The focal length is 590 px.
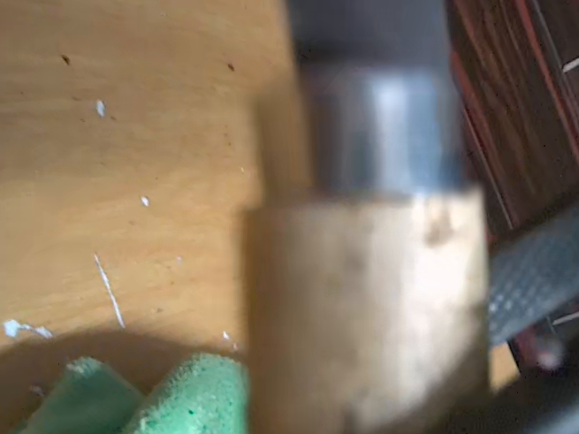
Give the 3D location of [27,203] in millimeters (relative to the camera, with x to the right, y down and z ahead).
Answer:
(-100, -4, 278)

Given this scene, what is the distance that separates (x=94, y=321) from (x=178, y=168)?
97mm

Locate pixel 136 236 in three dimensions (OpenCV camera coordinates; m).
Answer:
(-0.067, 0.010, 0.308)

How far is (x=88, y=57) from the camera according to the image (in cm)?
33.0

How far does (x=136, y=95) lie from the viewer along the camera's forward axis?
1.123 ft

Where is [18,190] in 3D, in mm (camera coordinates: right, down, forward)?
(-103, -9, 277)

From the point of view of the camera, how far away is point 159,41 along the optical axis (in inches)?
14.57

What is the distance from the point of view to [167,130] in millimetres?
348

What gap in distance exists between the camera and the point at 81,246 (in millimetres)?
286

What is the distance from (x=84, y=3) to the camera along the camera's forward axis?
34.1 cm

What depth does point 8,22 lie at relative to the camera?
1.003 ft

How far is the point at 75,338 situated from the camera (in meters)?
0.27

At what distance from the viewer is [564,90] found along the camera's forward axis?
21.76 inches

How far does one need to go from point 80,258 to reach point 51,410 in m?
0.07
